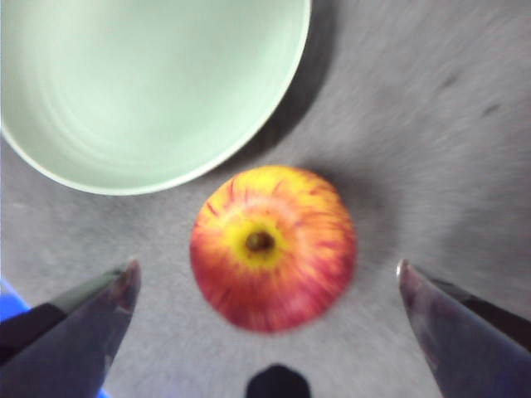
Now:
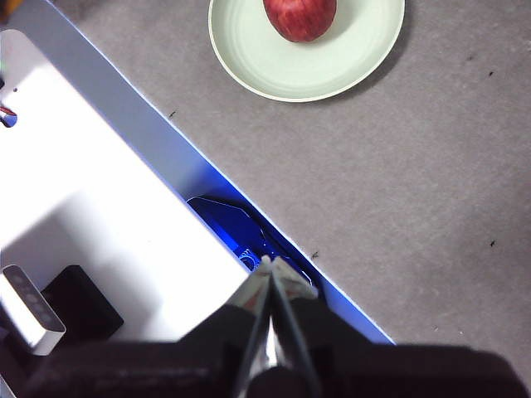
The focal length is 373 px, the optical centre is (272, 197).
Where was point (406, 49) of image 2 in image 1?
[331, 73]
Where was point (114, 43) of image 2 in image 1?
out of view
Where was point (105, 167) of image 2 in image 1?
out of view
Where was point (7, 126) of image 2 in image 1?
out of view
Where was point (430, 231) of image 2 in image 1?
out of view
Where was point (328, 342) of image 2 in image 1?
on the gripper
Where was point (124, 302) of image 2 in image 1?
out of view
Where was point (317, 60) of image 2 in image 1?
[178, 104]
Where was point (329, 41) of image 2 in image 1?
[198, 68]
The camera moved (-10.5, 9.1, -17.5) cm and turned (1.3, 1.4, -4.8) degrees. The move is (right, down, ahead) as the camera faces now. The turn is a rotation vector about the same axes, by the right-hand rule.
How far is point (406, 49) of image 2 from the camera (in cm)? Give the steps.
Match in image 1: (331, 73)
Lens distortion: small
With the camera's turn undone = (331, 73) rotated by (-1.3, -1.4, 4.8) degrees = (331, 88)
Shift in x = 331 − 406 = -75 px
Pixels from centre = 331 − 272 = 59 px
Depth = (focal length × move right − pixels from centre × move ahead) ÷ shift = (373 × (-10.5) − 59 × (-17.5)) ÷ (-75) = (-3916.5 − (-1032.5)) ÷ (-75) = -2884 ÷ (-75) = 38.5 cm
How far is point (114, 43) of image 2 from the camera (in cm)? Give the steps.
Match in image 1: out of view, so can't triangulate
Depth ≈ 44.3 cm
